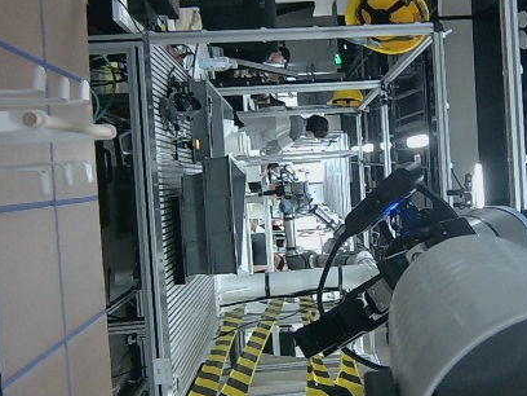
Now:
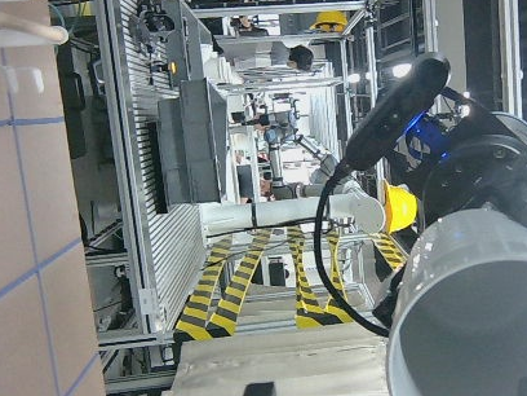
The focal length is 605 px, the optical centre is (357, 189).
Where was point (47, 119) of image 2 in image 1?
[83, 198]
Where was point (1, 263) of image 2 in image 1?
[35, 335]
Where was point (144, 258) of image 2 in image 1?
[160, 328]
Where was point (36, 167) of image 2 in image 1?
[70, 243]
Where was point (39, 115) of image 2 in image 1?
[77, 195]
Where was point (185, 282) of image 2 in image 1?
[198, 352]
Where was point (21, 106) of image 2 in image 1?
[61, 188]
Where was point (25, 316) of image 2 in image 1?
[52, 386]
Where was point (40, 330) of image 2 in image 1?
out of view
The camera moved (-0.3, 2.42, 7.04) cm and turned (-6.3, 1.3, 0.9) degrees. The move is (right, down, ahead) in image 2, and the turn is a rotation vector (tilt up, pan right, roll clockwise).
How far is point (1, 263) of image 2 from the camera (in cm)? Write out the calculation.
In image 1: (35, 335)
Lens distortion: small
Without the rotation = (35, 335) rotated by (6.3, -1.3, -0.9) degrees = (26, 273)
Shift in x = 26 - 1 = 25 px
Pixels from centre = 26 - 357 = -331 px
Depth = (focal length * move right - pixels from centre * move ahead) / shift = (605 * (-0.3) - (-331) * 7.04) / 25 = (-181.5 - (-2330.24)) / 25 = 2148.74 / 25 = 85.9 cm
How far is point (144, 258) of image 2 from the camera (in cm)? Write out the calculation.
In image 1: (160, 328)
Lens distortion: small
Without the rotation = (160, 328) rotated by (6.3, -1.3, -0.9) degrees = (150, 263)
Shift in x = 150 - 144 = 6 px, too small to triangulate
Depth: about 181.1 cm
